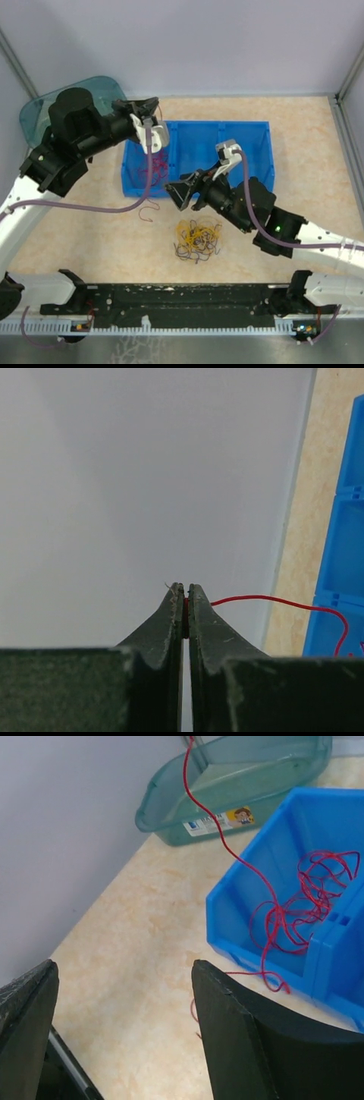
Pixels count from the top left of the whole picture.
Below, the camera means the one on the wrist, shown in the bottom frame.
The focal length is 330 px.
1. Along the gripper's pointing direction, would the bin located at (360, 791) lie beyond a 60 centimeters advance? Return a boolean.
false
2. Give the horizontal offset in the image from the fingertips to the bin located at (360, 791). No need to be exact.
right 27 centimeters
